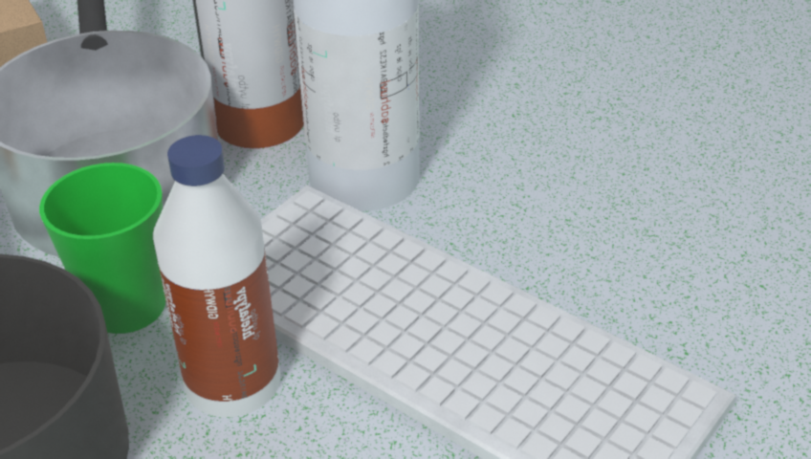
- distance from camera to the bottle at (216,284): 66.5 cm
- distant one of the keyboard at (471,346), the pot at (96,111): The pot
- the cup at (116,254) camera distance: 74.0 cm
